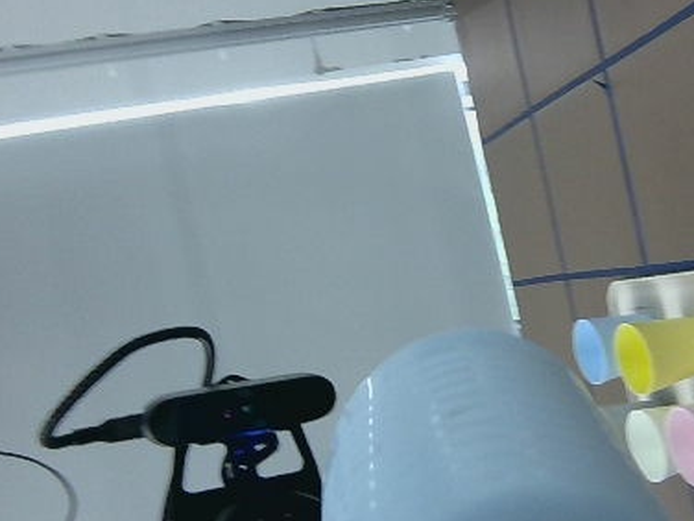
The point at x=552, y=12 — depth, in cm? Depth: 107.7cm.
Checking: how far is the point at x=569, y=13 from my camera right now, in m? Somewhere near 1.032m.
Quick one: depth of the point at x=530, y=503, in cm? 12.6cm.
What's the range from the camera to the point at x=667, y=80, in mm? 845mm.
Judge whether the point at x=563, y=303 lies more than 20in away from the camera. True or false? true
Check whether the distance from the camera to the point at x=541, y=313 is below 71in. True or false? true
